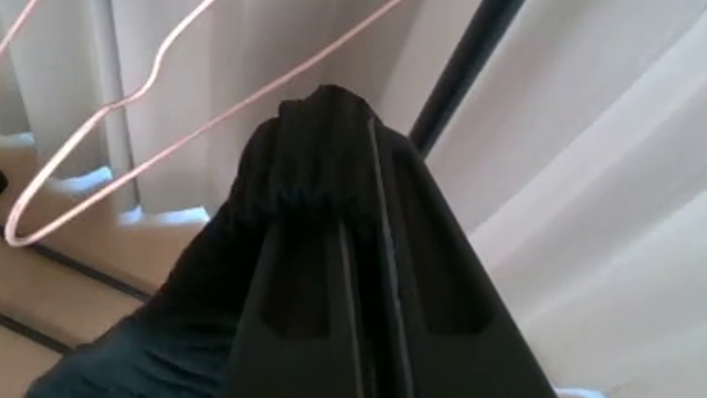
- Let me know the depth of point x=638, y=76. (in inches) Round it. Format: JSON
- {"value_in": 26}
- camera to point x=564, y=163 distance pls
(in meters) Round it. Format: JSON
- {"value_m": 0.82}
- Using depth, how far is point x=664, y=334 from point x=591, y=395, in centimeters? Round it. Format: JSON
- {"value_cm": 38}
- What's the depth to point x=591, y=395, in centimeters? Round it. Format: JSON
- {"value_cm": 140}
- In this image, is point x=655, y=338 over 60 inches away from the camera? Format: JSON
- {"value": false}
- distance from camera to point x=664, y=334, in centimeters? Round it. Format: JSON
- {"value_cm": 108}
